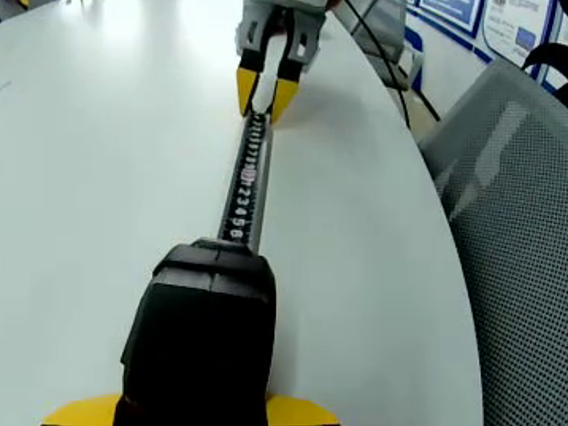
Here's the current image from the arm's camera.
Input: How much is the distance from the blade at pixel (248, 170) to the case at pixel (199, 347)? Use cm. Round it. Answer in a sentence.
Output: The 3D distance between the blade at pixel (248, 170) and the case at pixel (199, 347) comes to 20 cm.
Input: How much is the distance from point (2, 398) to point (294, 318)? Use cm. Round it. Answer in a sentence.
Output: The 3D distance between point (2, 398) and point (294, 318) comes to 18 cm.
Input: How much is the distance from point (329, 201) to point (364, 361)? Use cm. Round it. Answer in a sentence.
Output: The 3D distance between point (329, 201) and point (364, 361) comes to 13 cm.
